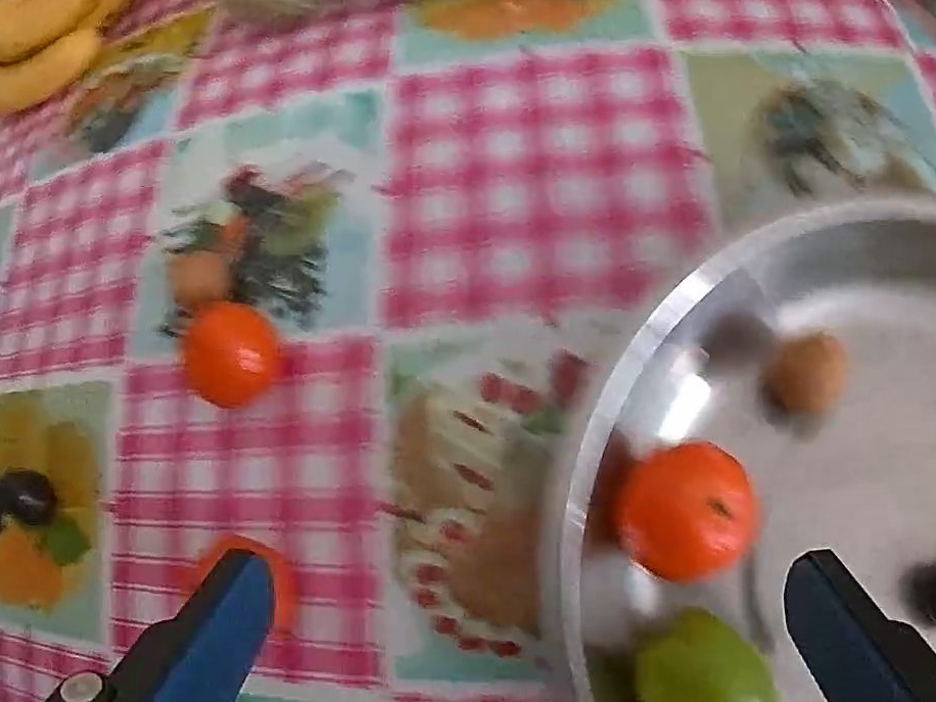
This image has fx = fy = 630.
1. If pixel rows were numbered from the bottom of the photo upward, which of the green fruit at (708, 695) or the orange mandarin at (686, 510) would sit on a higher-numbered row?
the orange mandarin
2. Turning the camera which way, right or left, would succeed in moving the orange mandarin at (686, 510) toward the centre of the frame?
right
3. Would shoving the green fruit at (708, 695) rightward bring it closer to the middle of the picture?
no
